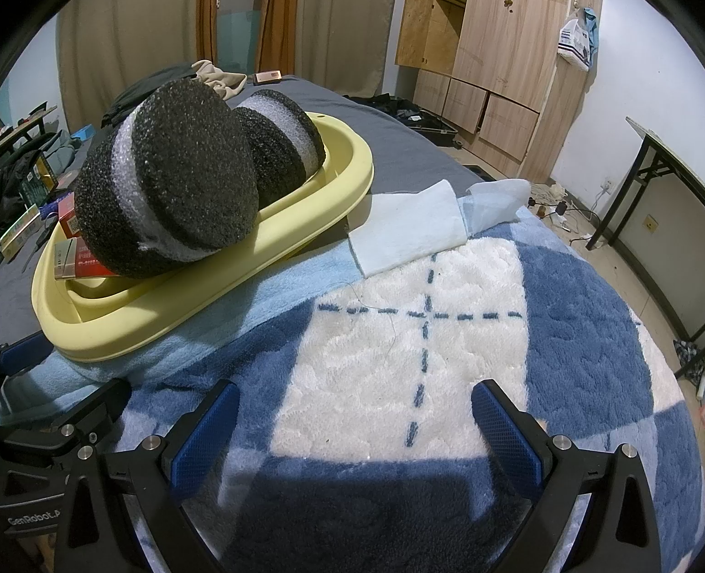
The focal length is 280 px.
Of the spot at (506, 208) and the spot at (159, 320), which has the smaller depth? Going with the spot at (159, 320).
Checking: how far is the spot at (352, 479) from my camera right now? About 79 mm from the camera.
depth of the spot at (518, 351) Estimated at 109 mm.
Is the spot at (440, 468) in front of the spot at (379, 218), as seen from the camera? Yes or no? Yes.
Based on this photo, what's the distance between the spot at (518, 351) and the spot at (440, 468)? About 64 mm, straight-line.
What depth would a depth sensor at the camera report for the spot at (289, 467)? It's 81 mm away.
